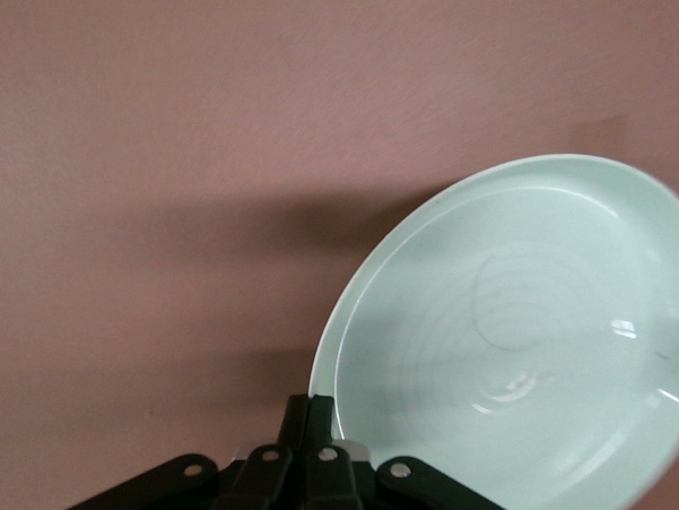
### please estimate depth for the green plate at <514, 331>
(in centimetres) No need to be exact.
Approximately 19 cm

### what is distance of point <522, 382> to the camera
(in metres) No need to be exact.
Approximately 0.20 m

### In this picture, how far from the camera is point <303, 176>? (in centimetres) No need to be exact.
Approximately 20 cm

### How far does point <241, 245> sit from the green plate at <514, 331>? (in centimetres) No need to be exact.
Approximately 13 cm

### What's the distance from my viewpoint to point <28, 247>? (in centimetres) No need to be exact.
Approximately 21 cm

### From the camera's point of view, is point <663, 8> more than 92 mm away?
Yes

